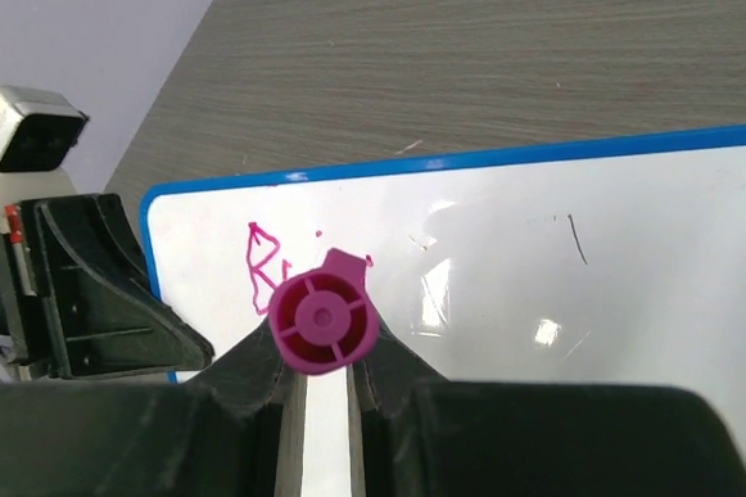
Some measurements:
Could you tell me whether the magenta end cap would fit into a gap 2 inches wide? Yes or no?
yes
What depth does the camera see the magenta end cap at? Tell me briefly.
Around 3.4 inches.
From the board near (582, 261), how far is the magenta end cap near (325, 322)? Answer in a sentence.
I'd say 4.5 inches.
